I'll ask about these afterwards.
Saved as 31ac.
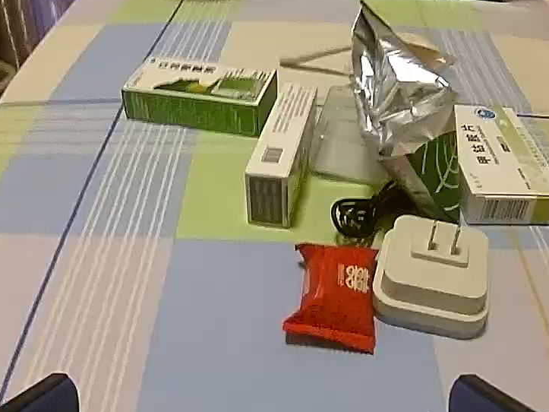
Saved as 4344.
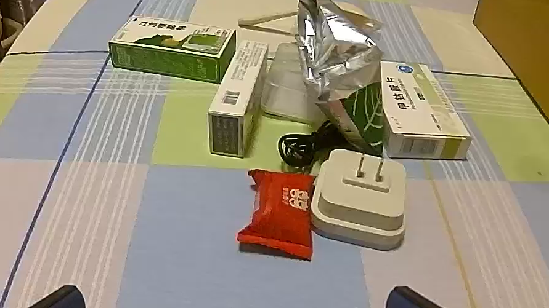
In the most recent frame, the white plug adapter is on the right.
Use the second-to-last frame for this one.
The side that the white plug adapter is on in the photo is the right.
